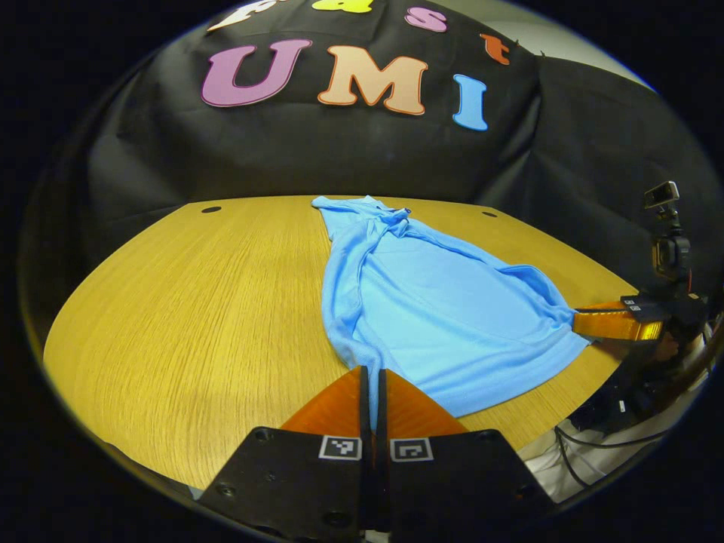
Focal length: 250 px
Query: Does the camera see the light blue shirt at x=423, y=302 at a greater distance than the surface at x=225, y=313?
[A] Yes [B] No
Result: [A]
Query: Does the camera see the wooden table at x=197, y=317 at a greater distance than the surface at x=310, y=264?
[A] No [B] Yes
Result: [A]
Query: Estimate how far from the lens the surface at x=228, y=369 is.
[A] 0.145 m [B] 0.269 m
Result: [A]
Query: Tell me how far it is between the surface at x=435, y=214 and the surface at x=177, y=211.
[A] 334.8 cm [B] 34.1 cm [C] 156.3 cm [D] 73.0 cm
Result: [D]
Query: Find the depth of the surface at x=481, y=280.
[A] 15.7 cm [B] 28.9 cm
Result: [B]
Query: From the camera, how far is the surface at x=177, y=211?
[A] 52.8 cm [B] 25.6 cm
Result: [A]
